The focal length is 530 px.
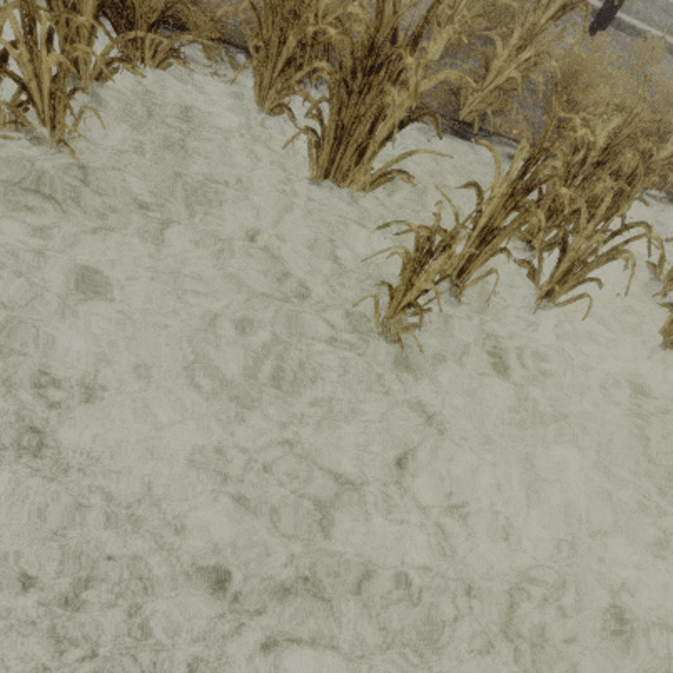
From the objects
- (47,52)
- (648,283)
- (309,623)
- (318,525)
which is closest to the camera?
(309,623)

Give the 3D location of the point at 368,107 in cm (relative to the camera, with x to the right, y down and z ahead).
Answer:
(24, -152, 388)

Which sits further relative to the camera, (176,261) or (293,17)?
(293,17)

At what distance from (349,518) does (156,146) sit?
3.22 m

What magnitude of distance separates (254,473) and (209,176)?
8.20 ft

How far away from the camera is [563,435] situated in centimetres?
408

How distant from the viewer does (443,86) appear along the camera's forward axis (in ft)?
18.6

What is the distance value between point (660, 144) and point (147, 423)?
618 cm

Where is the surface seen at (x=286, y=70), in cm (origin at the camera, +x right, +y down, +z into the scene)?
(-35, -202, 455)

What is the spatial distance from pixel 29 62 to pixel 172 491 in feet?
8.39

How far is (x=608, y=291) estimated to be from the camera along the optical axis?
17.9 feet

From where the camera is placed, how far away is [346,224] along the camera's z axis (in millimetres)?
4725

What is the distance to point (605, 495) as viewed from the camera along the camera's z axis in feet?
12.6

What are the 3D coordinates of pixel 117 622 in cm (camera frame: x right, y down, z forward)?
(-103, 137, 251)

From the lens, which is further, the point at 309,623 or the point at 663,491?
the point at 663,491

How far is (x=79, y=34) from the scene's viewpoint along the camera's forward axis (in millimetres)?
3967

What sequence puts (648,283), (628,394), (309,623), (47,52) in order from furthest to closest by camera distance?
1. (648,283)
2. (628,394)
3. (47,52)
4. (309,623)

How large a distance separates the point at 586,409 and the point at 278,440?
2699mm

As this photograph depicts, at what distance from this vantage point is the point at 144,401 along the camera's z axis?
127 inches

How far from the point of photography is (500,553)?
329 centimetres

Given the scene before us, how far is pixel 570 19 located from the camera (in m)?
7.91

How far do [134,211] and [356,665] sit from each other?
331cm

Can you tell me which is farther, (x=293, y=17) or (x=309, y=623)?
(x=293, y=17)
